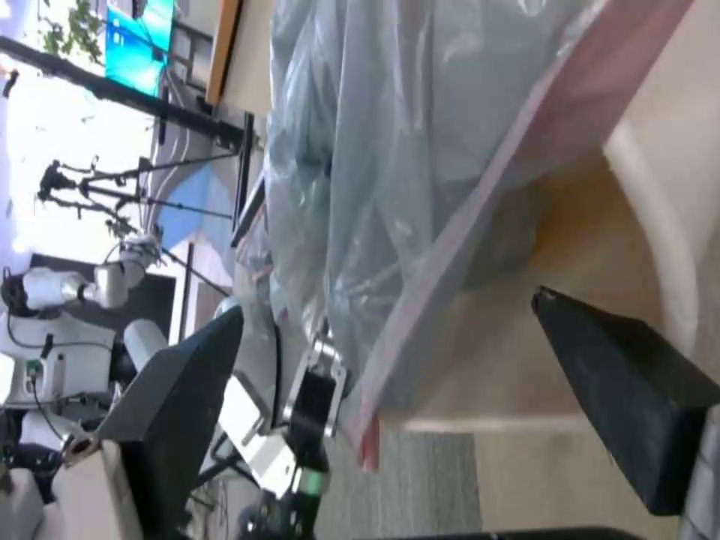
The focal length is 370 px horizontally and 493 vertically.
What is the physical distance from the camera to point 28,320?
1.255 m

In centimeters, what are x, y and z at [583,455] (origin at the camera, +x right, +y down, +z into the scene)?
(26.2, 16.5, 42.3)

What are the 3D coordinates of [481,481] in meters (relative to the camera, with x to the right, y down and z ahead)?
(0.182, 0.239, 0.540)

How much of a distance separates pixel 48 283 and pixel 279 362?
79.4 cm

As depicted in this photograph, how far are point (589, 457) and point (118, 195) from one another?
269.5 cm

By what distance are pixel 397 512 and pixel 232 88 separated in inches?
24.62

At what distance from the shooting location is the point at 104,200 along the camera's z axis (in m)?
2.270

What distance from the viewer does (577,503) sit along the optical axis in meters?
0.421

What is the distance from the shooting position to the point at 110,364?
136.1cm

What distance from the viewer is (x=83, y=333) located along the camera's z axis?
131.6 cm

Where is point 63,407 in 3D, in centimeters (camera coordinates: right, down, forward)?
(-106.0, 37.6, 129.1)

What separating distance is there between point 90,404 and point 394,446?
1235mm

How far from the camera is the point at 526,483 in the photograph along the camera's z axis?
0.479 metres

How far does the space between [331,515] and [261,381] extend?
0.528 metres

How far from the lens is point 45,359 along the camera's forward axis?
1.274 m

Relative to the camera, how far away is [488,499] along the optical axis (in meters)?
0.526

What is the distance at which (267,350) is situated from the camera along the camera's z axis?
1.375m

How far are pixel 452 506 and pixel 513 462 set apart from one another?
0.141 metres
